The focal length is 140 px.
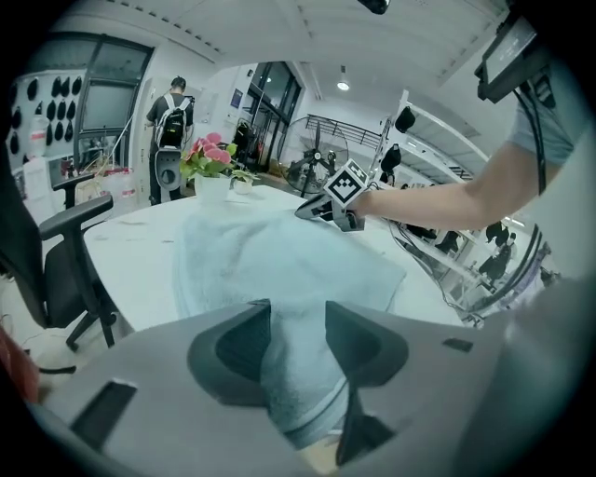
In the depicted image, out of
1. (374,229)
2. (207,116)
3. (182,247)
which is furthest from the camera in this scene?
(207,116)

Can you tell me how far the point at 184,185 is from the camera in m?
2.081

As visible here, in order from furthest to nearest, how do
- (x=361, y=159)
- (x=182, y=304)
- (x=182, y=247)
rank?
(x=361, y=159) → (x=182, y=247) → (x=182, y=304)

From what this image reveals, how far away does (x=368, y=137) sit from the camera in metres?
5.511

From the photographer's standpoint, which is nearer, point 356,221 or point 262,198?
point 356,221

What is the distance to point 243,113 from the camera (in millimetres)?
3033

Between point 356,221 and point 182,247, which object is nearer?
point 182,247

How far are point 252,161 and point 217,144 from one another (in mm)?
4764

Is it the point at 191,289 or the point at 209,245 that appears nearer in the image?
the point at 191,289

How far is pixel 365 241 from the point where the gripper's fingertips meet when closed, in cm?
37.4

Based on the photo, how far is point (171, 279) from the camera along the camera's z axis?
4.50 inches

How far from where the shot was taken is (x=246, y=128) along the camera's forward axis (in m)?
3.017

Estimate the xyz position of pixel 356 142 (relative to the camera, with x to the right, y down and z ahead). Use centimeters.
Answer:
(280.4, -447.3, 573.4)

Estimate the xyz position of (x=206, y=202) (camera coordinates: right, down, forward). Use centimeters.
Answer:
(-20.7, -7.4, 28.1)

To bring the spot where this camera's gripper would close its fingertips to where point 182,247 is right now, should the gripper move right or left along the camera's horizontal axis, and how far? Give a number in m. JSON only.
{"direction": "left", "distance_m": 0.160}

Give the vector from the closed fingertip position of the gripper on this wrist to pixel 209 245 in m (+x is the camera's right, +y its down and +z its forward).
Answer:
(-0.130, -0.039, 0.067)

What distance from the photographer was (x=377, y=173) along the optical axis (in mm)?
1130

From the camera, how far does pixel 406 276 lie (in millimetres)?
287

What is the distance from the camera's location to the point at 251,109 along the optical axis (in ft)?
10.997

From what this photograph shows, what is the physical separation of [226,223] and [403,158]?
6.116 feet

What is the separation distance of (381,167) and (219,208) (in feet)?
4.401

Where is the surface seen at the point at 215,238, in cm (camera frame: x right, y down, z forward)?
(-12.3, 0.4, 19.3)

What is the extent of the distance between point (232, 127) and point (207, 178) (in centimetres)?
388.5

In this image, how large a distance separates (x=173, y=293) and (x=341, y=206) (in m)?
0.313

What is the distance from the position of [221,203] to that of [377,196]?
1.231 ft

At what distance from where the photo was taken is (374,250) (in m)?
0.373
